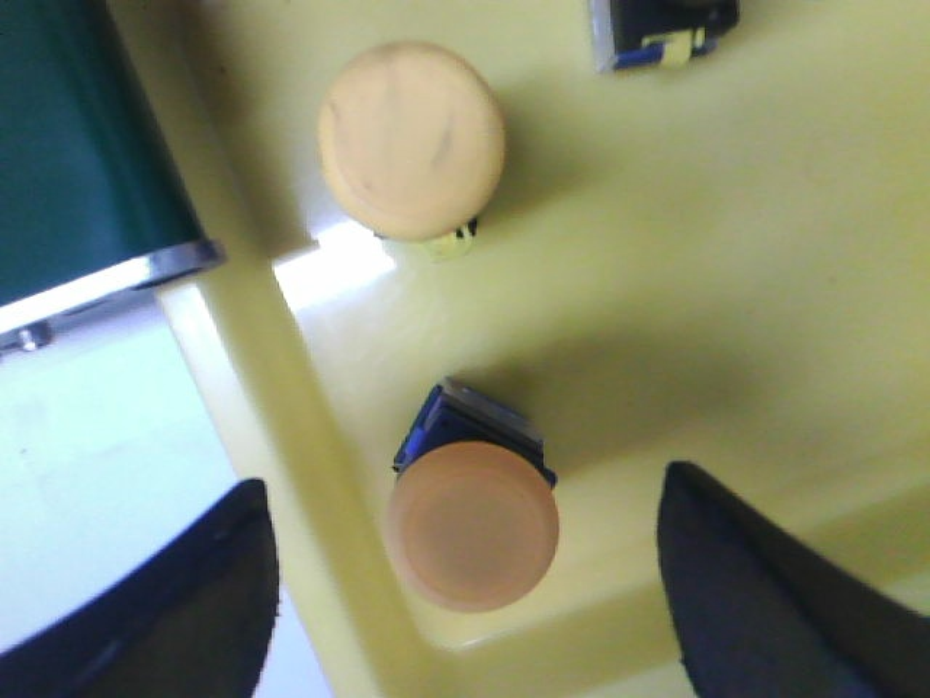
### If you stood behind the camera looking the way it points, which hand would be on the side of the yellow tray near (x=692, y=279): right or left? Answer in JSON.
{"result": "right"}

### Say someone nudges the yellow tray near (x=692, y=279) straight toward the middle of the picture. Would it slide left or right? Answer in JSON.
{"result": "left"}

